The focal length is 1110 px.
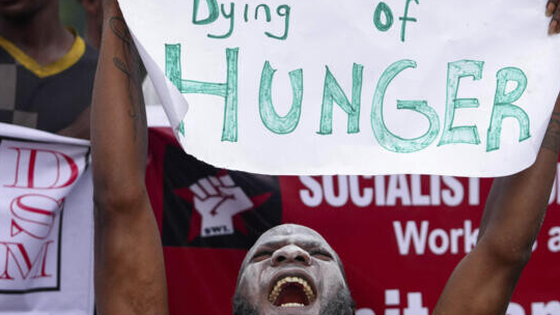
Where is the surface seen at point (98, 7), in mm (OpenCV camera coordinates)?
(-765, -630, 4644)

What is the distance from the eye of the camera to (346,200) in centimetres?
371

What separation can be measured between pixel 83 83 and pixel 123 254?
3.07 ft

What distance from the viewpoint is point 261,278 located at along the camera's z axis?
3.09 meters

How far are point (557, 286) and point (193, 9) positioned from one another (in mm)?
1692

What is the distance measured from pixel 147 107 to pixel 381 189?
84 centimetres

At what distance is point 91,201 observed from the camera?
11.7 ft

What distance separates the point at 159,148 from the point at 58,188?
355 mm

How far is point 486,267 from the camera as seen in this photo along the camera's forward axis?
2.98 metres

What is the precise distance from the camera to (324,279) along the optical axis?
3.10 meters

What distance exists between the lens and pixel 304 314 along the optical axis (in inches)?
121

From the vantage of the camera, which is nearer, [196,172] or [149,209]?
[149,209]

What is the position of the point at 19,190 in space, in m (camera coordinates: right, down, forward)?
(-0.81, 0.10, 3.48)

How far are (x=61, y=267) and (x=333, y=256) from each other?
2.94 feet

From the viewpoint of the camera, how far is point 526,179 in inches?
117

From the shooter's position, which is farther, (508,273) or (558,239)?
(558,239)

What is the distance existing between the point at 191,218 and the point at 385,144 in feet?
3.24

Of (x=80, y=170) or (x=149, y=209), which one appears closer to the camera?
(x=149, y=209)

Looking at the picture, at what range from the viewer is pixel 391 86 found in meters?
2.89

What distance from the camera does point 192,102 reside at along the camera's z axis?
2.83 metres

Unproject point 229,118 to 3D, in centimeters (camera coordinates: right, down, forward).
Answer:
(-13, -10, 283)
